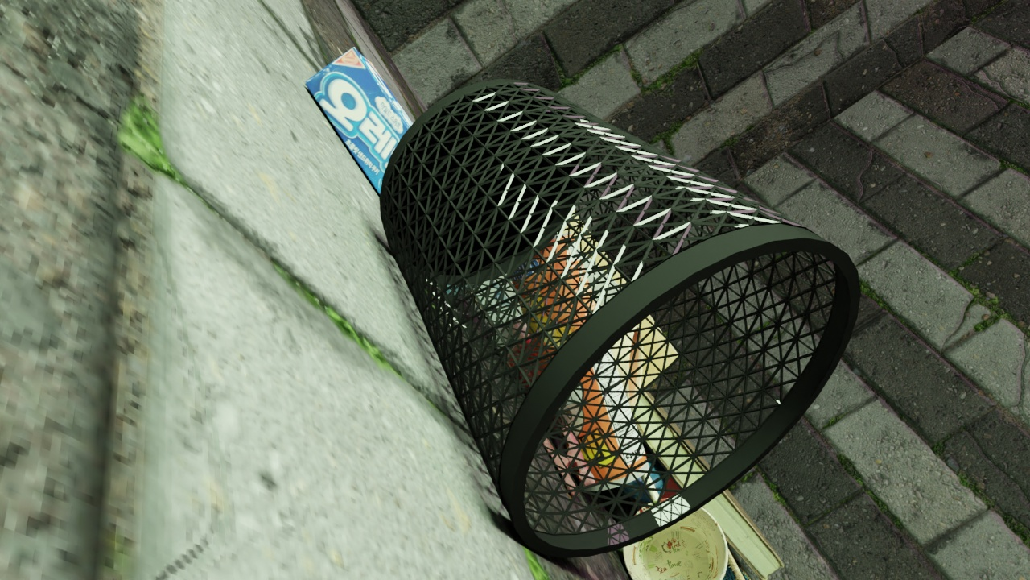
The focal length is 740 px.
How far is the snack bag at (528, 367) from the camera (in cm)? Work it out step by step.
Opposite edges: (565, 324), (511, 405)
Physical size: about 9.2 cm
Size in the image = sqrt((565 - 511)^2 + (405 - 324)^2) = 97 px
Distance from the camera = focal length * physical size / size in the image = 740 * 9.2 / 97 = 70.2 cm
